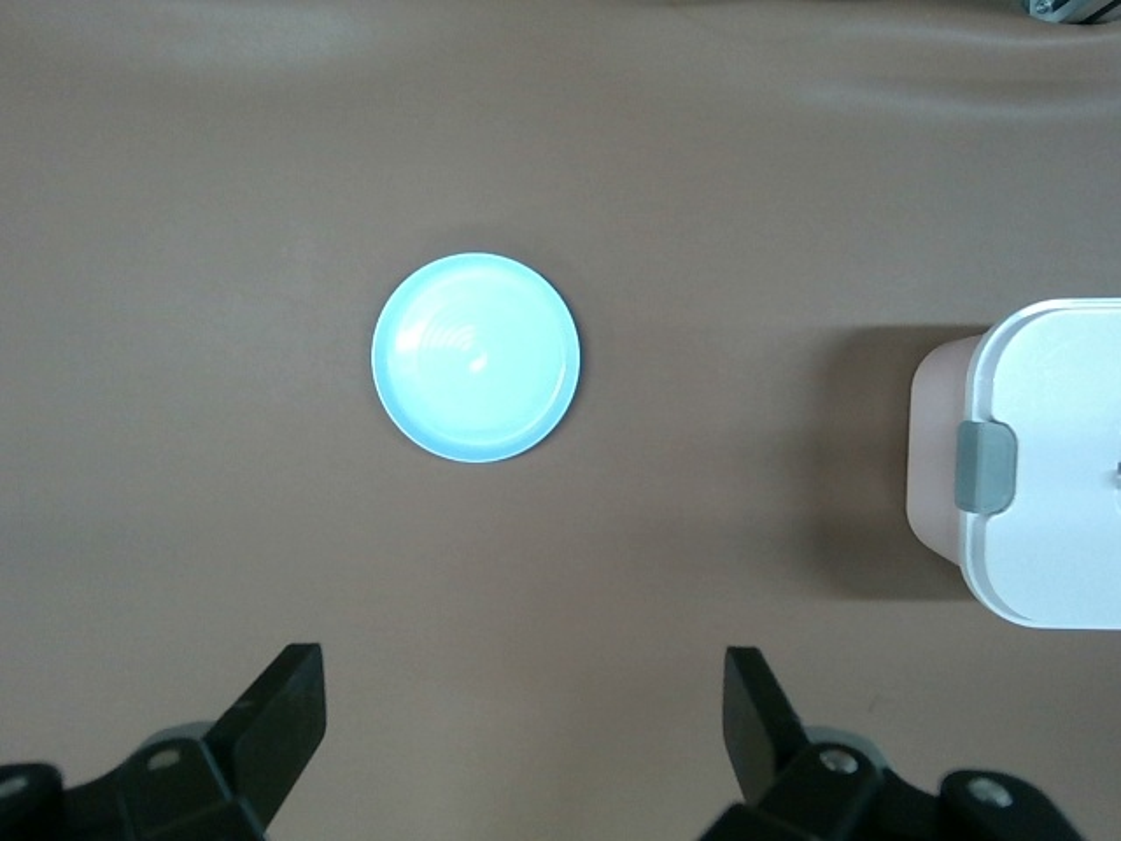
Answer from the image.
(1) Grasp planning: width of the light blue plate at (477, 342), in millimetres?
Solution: I'd estimate 184 millimetres.
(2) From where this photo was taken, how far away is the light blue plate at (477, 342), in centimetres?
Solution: Maybe 61.3 centimetres.
